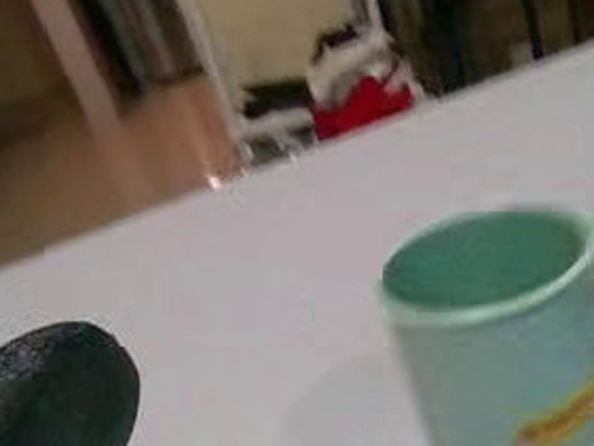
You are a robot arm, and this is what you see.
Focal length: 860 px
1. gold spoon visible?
No
2. Is a green mug in the frame?
Yes
3. So how far away from us is pixel (453,438) in this picture?
About 327mm
4. Tell me the distance between the camera and pixel (425,409).
About 334mm
